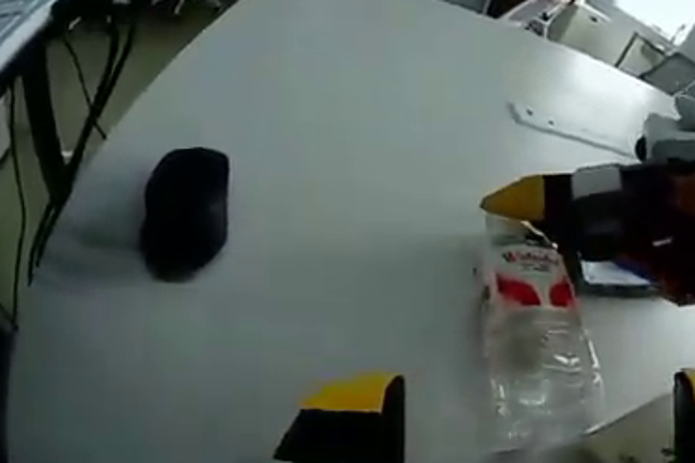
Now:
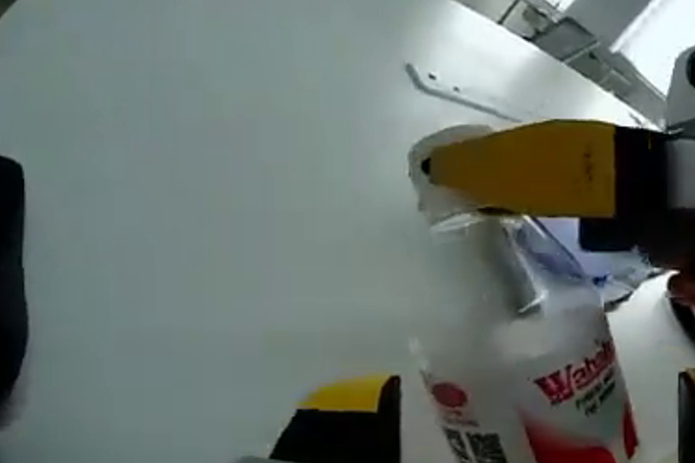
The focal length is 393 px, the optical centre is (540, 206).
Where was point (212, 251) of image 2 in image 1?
[355, 213]
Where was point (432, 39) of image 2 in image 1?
[533, 82]
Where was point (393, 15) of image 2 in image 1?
[499, 64]
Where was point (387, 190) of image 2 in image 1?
[479, 191]
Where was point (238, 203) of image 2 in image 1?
[374, 189]
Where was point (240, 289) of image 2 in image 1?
[371, 233]
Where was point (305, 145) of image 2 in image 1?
[422, 160]
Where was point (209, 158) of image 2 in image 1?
[355, 164]
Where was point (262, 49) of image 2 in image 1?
[390, 95]
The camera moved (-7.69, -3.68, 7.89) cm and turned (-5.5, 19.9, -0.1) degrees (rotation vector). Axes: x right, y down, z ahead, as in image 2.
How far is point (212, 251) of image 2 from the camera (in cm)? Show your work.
In image 1: (355, 213)
Lens distortion: too large to triangulate
Estimated depth ≈ 12.1 cm
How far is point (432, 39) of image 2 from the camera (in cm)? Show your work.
In image 1: (533, 82)
Lens distortion: too large to triangulate
Estimated depth ≈ 53.2 cm
